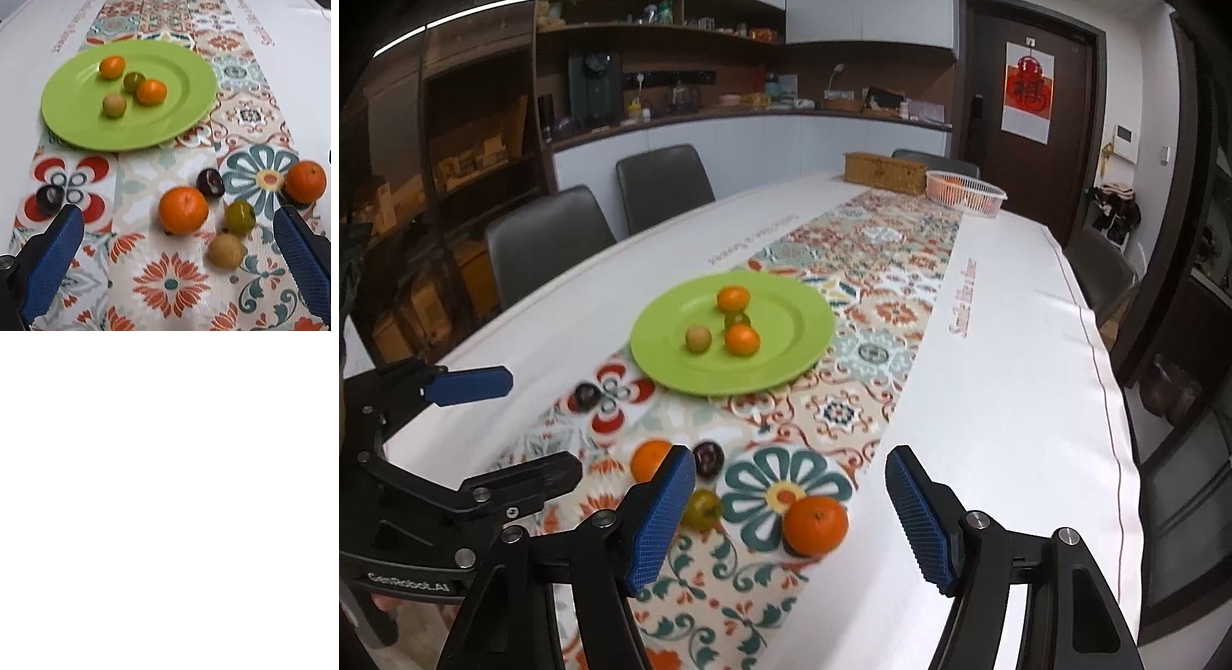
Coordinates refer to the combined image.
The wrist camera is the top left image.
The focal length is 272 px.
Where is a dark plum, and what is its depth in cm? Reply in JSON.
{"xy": [211, 182], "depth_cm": 22.7}
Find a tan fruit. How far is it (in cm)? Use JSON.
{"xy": [226, 250], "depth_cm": 18.6}
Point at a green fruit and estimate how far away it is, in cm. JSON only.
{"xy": [239, 217], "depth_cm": 20.4}
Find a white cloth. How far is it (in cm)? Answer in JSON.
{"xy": [314, 47], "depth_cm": 45.1}
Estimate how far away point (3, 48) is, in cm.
46.3
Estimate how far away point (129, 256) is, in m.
0.203
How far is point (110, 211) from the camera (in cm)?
23.1
